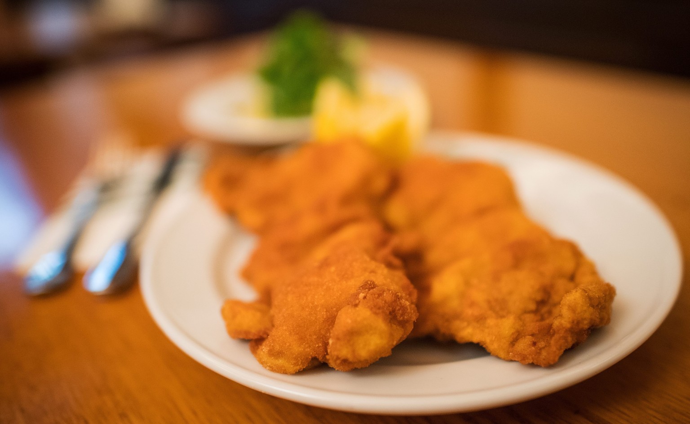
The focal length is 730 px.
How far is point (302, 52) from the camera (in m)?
0.61
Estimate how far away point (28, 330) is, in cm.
36.8
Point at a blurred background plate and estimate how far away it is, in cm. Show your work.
Pixel: (239, 114)
Endpoints: (186, 102), (309, 132)
Span in the image = √((309 - 186)² + (132 - 102)²) = 127 px
Physical span ≈ 10.0 cm
Distance = focal length × physical span / span in the image = 730 × 10.0 / 127 = 57.5 cm
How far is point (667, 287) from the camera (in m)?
0.31
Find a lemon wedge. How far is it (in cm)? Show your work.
Pixel: (373, 112)
Endpoints: (314, 108), (428, 117)
Span in the image = √((428 - 314)² + (117 - 108)²) = 114 px
Physical span ≈ 7.3 cm
Distance = focal length × physical span / span in the image = 730 × 7.3 / 114 = 46.7 cm
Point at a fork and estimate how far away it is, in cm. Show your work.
Pixel: (83, 210)
Endpoints: (38, 294), (122, 136)
Span in the image = √((122 - 38)² + (294 - 136)²) = 179 px
Physical span ≈ 11.5 cm
Distance = focal length × physical span / span in the image = 730 × 11.5 / 179 = 46.9 cm
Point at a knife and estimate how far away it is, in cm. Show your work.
Pixel: (124, 247)
Endpoints: (99, 293), (181, 148)
Span in the image = √((181 - 99)² + (293 - 148)²) = 167 px
Physical span ≈ 9.0 cm
Distance = focal length × physical span / span in the image = 730 × 9.0 / 167 = 39.3 cm
